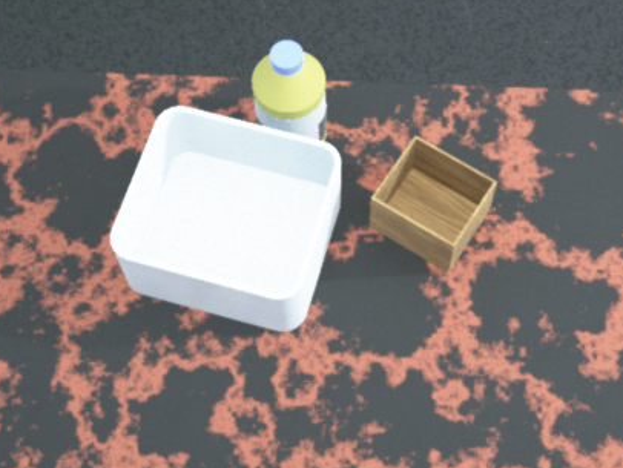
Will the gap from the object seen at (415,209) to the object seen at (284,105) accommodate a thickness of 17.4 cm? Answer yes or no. no
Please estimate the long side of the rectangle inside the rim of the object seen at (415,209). 8.6 cm
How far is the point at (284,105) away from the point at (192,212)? 15.5 cm
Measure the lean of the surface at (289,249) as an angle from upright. 90°
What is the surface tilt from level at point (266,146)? 90°
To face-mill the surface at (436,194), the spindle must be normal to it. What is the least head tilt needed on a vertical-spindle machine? 1°
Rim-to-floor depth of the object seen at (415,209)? 6.3 cm
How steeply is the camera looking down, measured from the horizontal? 66°
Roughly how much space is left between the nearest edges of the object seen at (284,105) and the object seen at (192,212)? 1.1 cm
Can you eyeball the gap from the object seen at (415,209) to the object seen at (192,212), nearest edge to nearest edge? 3.4 cm
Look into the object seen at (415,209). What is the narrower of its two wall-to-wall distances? 7.6 cm
